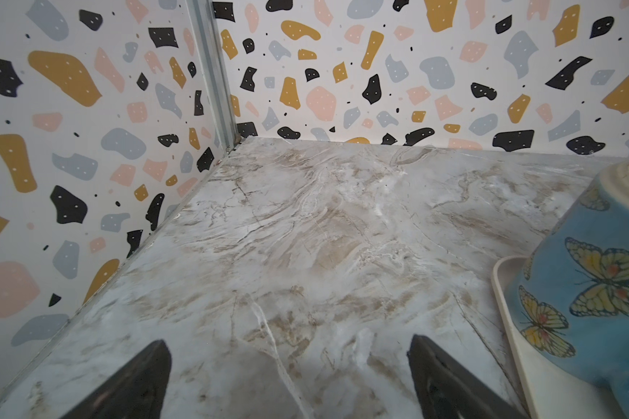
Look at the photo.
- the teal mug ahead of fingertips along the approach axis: 0.05 metres
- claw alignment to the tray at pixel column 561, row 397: Right: 0.17 metres / down: 0.08 metres
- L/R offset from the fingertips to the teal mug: Right: 0.17 metres
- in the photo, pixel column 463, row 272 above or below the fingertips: Above
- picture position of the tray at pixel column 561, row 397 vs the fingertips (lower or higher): Lower
